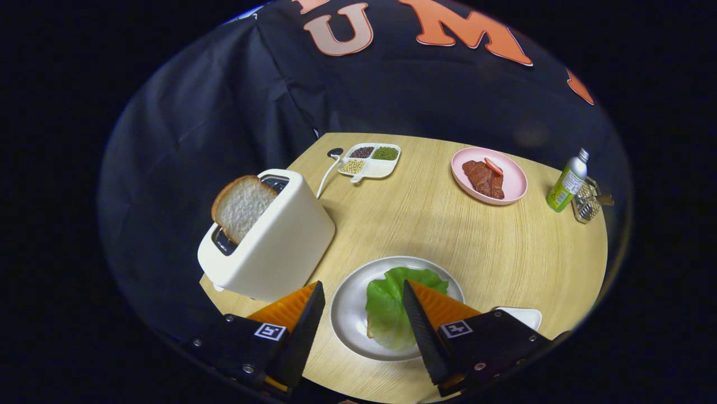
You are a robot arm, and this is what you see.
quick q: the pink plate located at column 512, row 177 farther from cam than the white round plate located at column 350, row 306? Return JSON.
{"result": true}
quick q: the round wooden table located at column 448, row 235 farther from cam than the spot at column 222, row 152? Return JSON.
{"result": false}
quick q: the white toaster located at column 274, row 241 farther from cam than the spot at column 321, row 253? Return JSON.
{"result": false}
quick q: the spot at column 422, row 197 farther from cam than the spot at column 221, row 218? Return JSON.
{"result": true}
